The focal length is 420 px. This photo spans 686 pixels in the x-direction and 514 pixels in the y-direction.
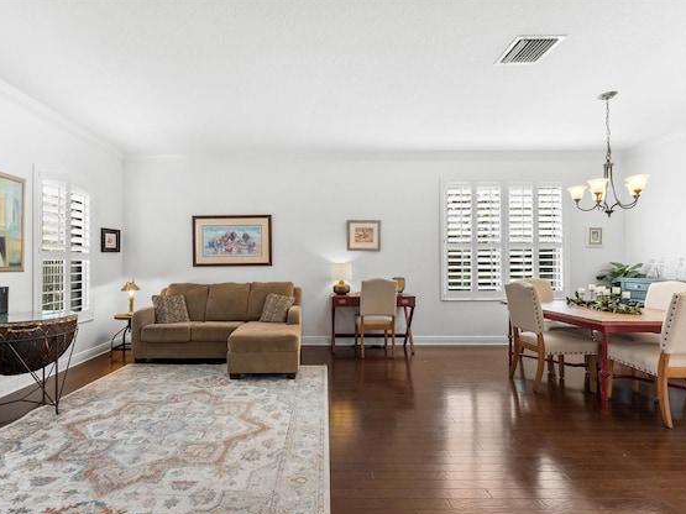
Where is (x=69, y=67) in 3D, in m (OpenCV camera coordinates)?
(-2.31, -1.61, 3.55)

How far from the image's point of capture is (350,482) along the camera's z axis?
2350 mm

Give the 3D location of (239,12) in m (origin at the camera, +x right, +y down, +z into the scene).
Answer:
(-0.69, -1.63, 2.79)

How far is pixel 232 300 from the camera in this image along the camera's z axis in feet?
18.6

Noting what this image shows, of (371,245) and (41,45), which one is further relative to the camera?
(371,245)

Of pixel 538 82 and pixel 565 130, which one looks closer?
pixel 538 82

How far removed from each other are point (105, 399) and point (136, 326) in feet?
4.57

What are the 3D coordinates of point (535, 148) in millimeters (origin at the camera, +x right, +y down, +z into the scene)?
(2836, -1590, 6115)

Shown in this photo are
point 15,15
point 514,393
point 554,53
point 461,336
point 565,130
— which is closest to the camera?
point 15,15

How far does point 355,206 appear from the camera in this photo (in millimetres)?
6311

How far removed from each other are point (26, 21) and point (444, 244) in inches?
205

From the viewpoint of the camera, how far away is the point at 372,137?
18.2 ft

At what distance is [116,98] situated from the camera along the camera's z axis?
4201 millimetres

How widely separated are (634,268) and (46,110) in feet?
25.1

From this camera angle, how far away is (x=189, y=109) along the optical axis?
4519 mm

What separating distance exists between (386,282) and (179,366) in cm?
271

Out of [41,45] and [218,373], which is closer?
[41,45]

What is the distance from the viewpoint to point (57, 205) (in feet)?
15.5

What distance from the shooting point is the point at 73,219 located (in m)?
5.04

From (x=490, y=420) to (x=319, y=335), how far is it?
11.0 ft

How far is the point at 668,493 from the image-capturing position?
88.0 inches

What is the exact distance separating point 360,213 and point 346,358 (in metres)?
2.20

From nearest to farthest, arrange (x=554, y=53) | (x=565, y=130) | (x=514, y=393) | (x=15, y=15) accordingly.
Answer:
(x=15, y=15) < (x=554, y=53) < (x=514, y=393) < (x=565, y=130)
